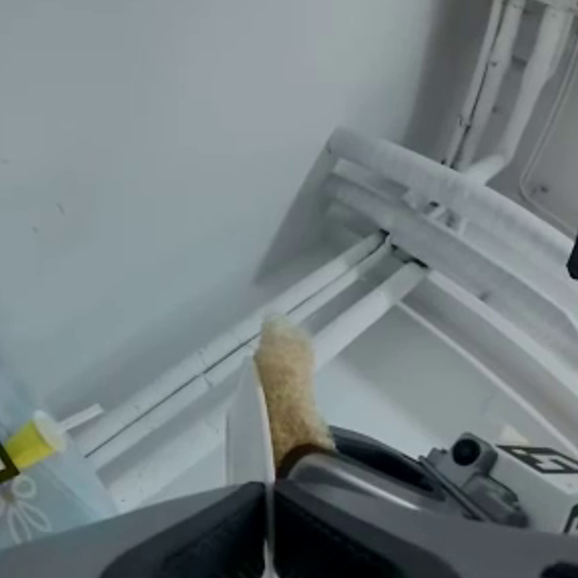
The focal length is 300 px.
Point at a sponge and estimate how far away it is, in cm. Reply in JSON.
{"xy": [285, 356], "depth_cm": 12.8}
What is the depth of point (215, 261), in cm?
106.8
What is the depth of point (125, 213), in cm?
72.9
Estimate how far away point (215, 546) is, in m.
0.073
